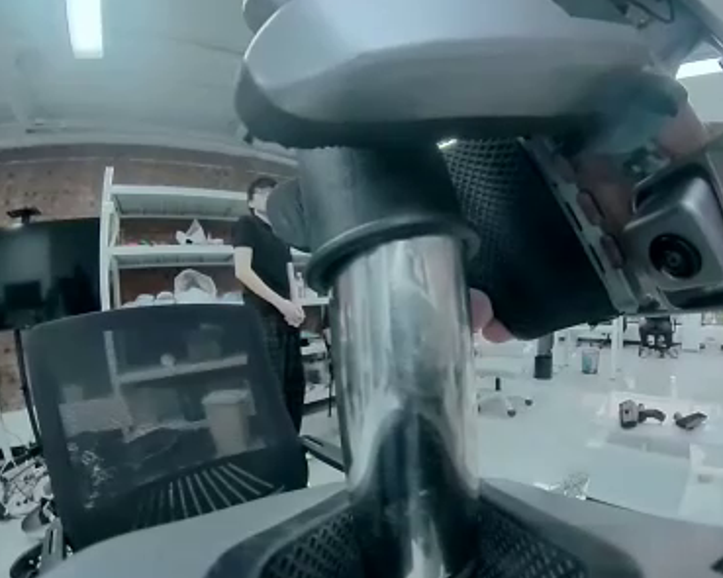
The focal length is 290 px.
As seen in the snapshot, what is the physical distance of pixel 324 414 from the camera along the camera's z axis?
2774 mm

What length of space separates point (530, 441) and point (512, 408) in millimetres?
556

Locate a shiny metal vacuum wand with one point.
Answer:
(404,426)

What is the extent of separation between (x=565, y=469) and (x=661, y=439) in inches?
25.53

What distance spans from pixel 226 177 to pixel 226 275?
1.053 m

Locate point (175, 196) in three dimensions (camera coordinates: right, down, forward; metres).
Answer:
(-1.492, -0.760, 2.275)

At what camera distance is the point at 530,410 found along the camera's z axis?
7.544 feet

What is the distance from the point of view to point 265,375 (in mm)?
681

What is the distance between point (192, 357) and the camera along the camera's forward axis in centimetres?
61.8

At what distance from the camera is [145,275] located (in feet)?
8.458

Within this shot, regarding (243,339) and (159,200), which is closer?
(243,339)

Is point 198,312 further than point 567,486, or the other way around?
point 567,486

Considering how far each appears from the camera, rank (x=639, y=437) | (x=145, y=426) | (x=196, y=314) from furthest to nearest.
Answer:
(x=639, y=437)
(x=196, y=314)
(x=145, y=426)

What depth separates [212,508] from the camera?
0.495 m

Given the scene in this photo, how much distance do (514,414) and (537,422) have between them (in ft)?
0.803

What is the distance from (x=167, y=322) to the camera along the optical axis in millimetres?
619

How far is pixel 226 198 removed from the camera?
2.473m

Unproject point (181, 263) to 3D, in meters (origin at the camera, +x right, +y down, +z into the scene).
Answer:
(-1.702, -0.274, 2.723)
